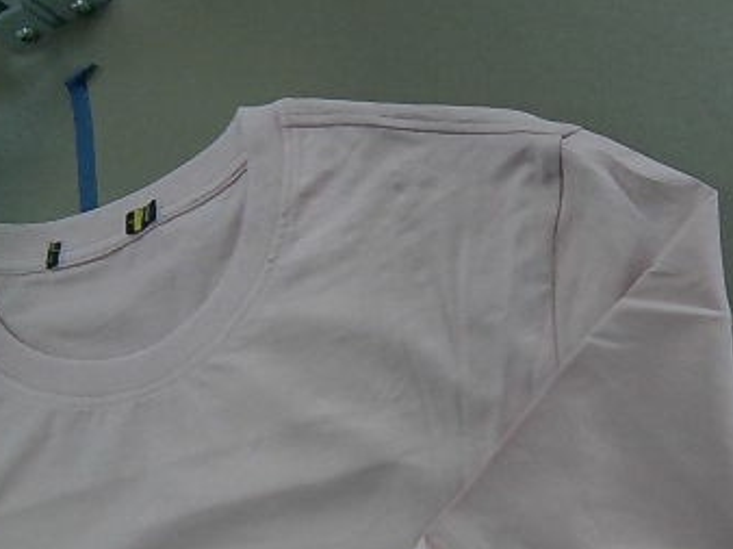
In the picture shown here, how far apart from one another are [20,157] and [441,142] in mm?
222

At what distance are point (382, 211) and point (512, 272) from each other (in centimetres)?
6.3

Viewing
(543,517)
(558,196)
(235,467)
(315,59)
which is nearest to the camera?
(543,517)

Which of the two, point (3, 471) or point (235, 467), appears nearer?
point (235, 467)

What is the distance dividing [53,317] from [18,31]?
0.143 metres

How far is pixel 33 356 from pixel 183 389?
0.085 m

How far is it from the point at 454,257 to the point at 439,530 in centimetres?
10.1

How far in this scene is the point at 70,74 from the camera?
0.505m

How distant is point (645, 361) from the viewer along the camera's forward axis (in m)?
0.324

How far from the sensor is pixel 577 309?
1.128 feet

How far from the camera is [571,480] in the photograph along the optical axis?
1.063 ft

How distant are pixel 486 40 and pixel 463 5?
2.1 cm

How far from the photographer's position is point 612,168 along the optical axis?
35.2 cm

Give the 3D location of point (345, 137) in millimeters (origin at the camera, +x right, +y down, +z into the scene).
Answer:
(-8, -55, 416)

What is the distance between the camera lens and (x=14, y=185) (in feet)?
1.649

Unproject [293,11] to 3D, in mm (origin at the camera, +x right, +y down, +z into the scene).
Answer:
(-30, -113, 453)

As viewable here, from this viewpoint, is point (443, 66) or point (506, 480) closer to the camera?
point (506, 480)

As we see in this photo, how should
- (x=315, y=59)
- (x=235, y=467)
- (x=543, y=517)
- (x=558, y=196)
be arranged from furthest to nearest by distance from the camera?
(x=315, y=59)
(x=235, y=467)
(x=558, y=196)
(x=543, y=517)

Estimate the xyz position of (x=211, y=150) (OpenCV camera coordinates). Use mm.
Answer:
(-66, -53, 450)

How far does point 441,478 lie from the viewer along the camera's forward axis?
35.0cm

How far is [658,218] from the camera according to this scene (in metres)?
0.339

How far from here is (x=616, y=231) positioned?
1.131ft
